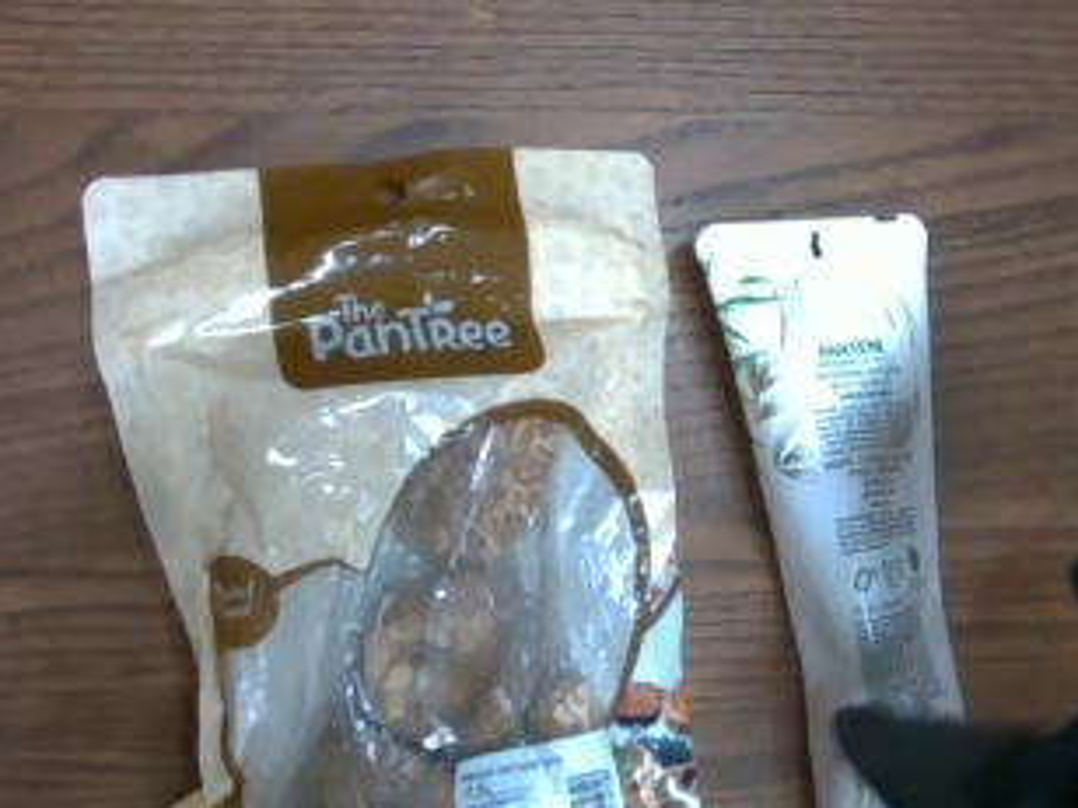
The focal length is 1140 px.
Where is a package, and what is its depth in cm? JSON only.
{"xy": [383, 327], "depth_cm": 29.6}
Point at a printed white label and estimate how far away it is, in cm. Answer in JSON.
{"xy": [540, 792], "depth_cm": 31.5}
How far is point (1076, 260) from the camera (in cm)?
36.7
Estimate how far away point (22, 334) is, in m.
0.30
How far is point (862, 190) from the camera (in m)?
0.35
